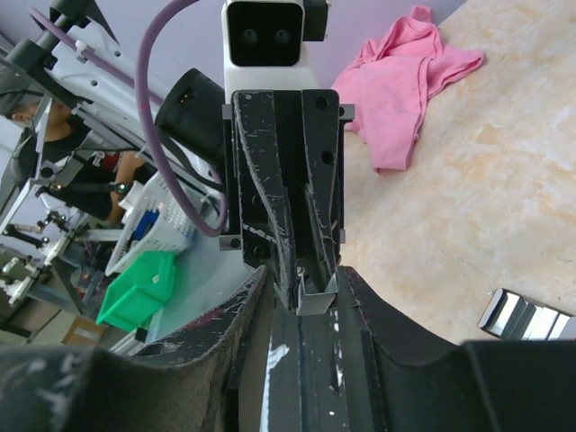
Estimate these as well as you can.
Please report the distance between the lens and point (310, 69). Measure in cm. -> 24.2 cm
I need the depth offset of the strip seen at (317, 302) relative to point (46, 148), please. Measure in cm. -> -68.0 cm
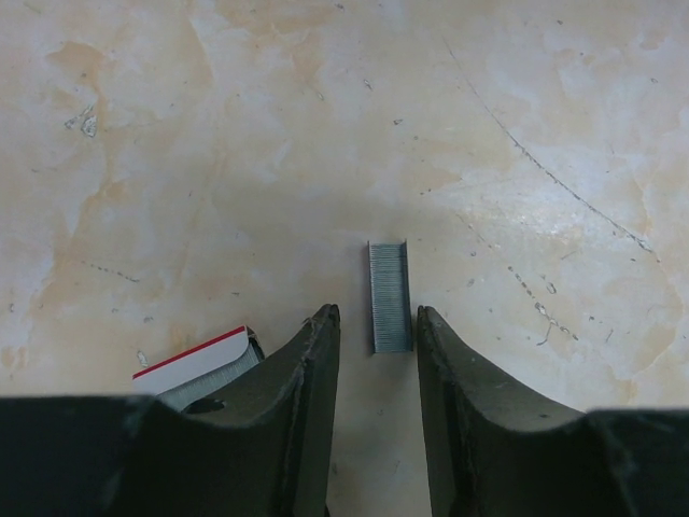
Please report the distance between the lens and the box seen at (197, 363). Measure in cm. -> 14.6 cm
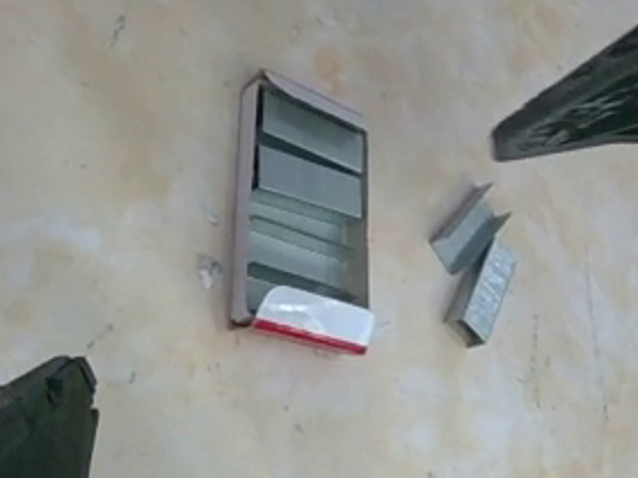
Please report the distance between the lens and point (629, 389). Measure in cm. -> 36.2 cm
